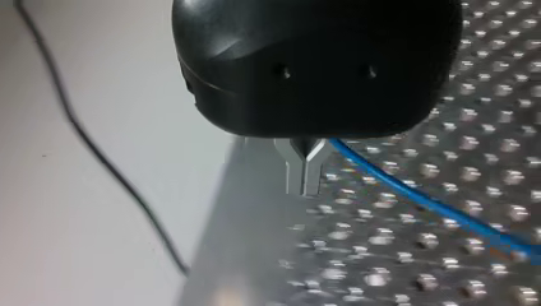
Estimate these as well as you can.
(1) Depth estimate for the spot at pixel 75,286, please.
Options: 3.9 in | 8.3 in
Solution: 8.3 in
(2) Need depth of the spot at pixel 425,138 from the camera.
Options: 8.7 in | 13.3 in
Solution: 8.7 in
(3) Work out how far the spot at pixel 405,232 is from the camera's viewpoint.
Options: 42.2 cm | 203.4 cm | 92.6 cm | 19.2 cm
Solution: 19.2 cm
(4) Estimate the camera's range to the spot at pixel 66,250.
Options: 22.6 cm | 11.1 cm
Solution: 22.6 cm
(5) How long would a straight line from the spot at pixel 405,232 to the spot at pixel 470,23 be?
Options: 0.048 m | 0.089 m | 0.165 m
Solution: 0.165 m
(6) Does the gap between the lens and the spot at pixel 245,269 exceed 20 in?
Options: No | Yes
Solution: No
